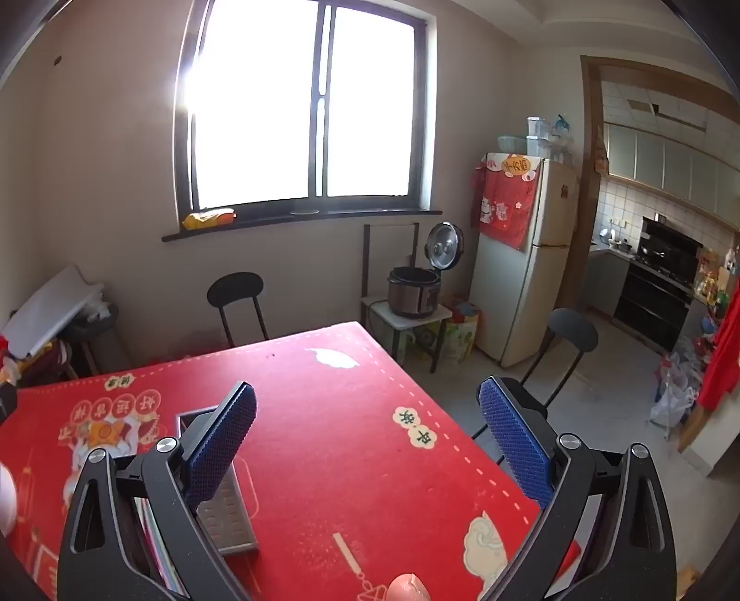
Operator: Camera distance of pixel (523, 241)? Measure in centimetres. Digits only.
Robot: 143.0
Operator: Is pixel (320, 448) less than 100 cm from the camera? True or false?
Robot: true
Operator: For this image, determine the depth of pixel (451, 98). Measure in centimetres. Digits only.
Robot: 137.9
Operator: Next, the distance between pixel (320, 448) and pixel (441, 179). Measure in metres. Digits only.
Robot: 1.667
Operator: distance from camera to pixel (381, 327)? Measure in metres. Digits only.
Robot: 1.632
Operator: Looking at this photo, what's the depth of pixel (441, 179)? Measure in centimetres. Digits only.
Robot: 162.1
